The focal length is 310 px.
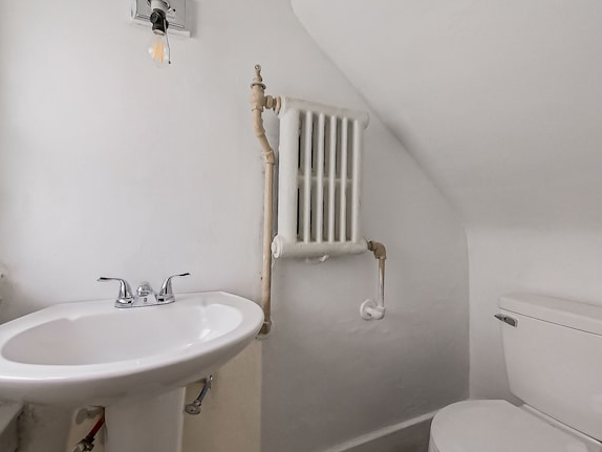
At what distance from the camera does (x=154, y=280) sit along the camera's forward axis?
3.09 feet

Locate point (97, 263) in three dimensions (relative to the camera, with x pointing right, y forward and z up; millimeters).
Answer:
(-580, 886, -107)

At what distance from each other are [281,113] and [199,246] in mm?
510

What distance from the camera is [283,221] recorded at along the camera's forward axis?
1024 mm

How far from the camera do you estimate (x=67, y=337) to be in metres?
0.75

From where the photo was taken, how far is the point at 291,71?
113 cm

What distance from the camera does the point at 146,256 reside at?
935 millimetres

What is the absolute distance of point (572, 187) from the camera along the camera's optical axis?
1031mm

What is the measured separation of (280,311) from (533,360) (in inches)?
35.1

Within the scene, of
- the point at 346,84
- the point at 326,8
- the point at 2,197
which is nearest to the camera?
the point at 2,197

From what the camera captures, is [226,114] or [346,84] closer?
[226,114]

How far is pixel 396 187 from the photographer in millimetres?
1346

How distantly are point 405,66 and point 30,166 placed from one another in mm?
1170

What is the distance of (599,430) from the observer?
901mm

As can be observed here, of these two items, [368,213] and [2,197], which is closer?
[2,197]

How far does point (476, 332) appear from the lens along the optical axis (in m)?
1.51

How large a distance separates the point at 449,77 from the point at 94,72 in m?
1.07

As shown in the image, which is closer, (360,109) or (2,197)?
(2,197)

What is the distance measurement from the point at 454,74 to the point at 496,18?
19 centimetres

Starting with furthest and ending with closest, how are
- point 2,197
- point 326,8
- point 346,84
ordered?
1. point 346,84
2. point 326,8
3. point 2,197

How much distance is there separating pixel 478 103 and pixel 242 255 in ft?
3.03

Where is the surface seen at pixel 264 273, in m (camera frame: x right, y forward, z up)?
(-0.12, 1.02, -0.15)

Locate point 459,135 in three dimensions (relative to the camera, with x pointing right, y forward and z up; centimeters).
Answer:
(59, 114, 34)
